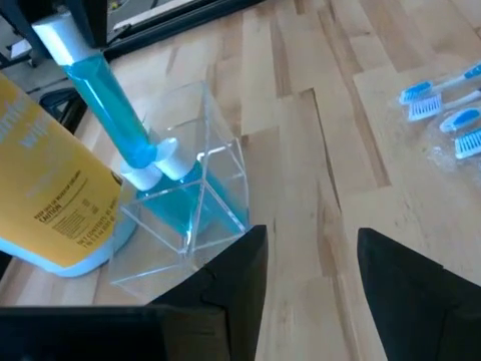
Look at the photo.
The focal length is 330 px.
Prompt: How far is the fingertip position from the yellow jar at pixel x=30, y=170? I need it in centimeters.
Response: Approx. 22.8 cm

